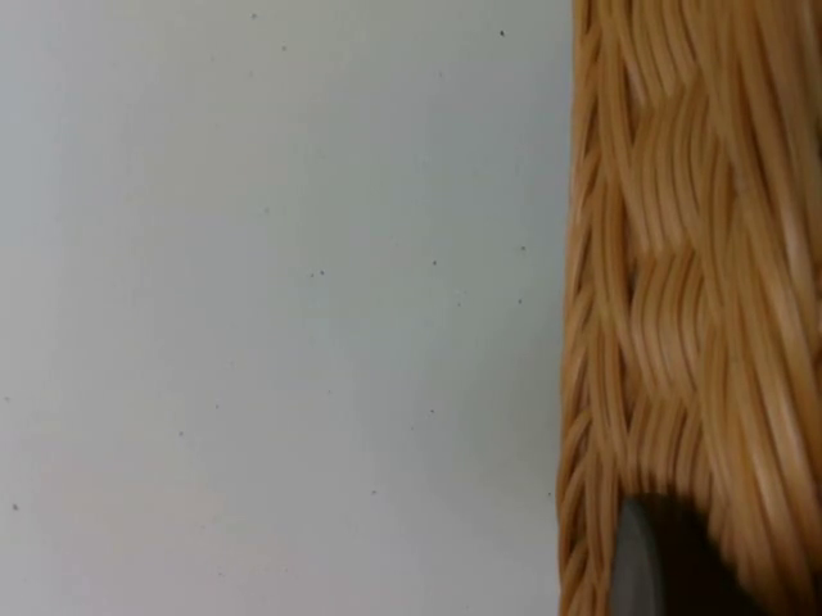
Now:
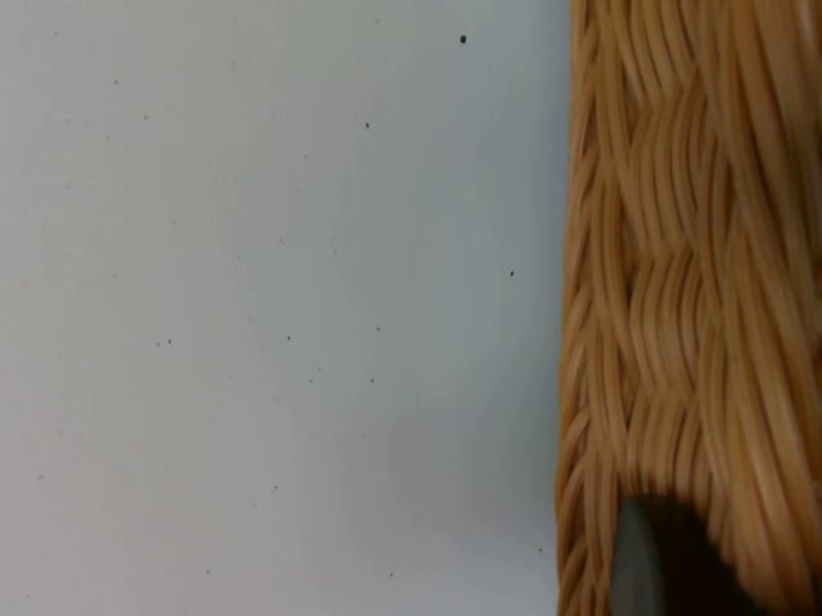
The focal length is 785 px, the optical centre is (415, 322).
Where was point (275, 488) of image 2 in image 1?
[434, 413]
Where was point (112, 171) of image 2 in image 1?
[257, 109]
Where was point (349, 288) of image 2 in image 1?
[493, 209]
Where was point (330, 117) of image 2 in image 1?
[463, 32]
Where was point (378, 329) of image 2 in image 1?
[524, 249]
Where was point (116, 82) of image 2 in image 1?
[253, 19]
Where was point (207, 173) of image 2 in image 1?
[346, 103]
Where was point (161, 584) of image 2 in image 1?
[336, 506]
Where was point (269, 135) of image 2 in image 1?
[402, 57]
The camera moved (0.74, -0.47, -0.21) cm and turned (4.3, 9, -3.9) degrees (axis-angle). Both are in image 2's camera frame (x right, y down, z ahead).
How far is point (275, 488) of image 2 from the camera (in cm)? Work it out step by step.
In image 1: (434, 413)
Lens distortion: small
Without the rotation = (434, 413) rotated by (-4.3, -9, 3.9) degrees = (301, 471)
Shift in x = 301 - 275 = 26 px
Pixels from centre = 301 - 415 = -114 px
Depth = (focal length · move right - pixels from centre · move ahead) / shift = (785 · 0.74 - (-114) · (-0.21)) / 26 = (580.9 - 23.94) / 26 = 556.96 / 26 = 21.4 cm
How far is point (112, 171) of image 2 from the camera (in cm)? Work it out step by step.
In image 1: (257, 109)
Lens distortion: small
Without the rotation = (257, 109) rotated by (-4.3, -9, 3.9) degrees = (141, 149)
Shift in x = 141 - 112 = 29 px
Pixels from centre = 141 - 415 = -274 px
Depth = (focal length · move right - pixels from centre · move ahead) / shift = (785 · 0.74 - (-274) · (-0.21)) / 29 = (580.9 - 57.54) / 29 = 523.36 / 29 = 18.0 cm
